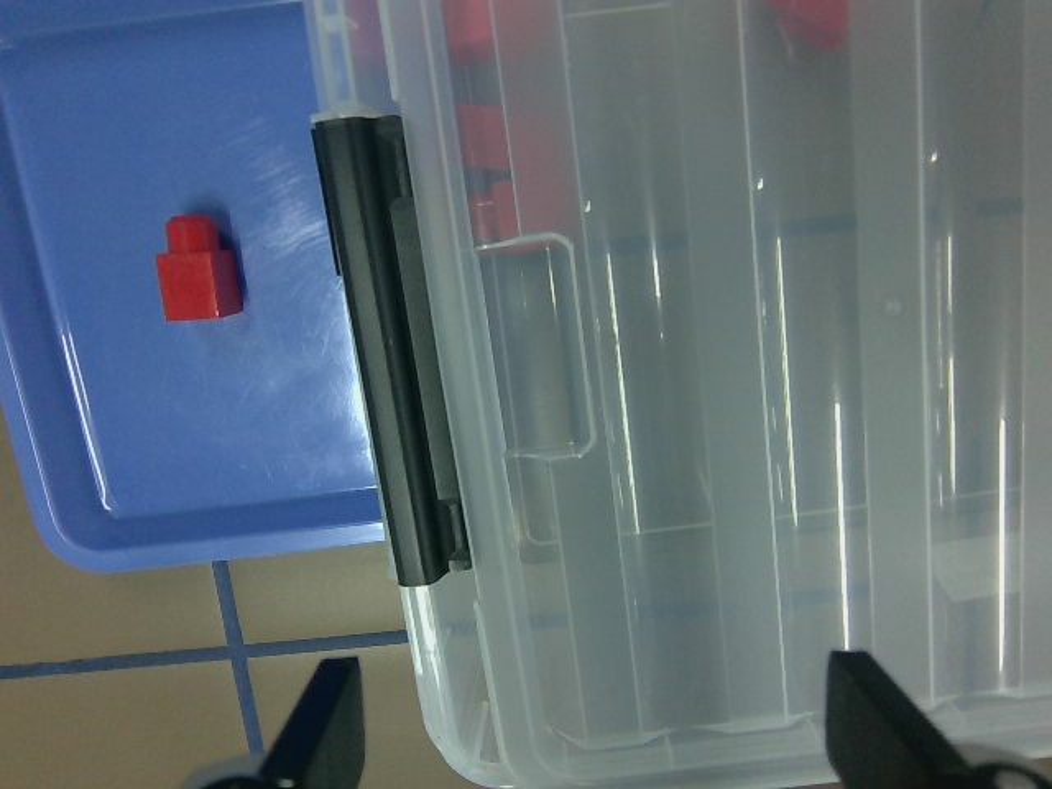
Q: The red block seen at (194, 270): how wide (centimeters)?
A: 3.9
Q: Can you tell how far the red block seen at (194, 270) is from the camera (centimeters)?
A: 41.1
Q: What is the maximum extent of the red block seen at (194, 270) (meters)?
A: 0.056
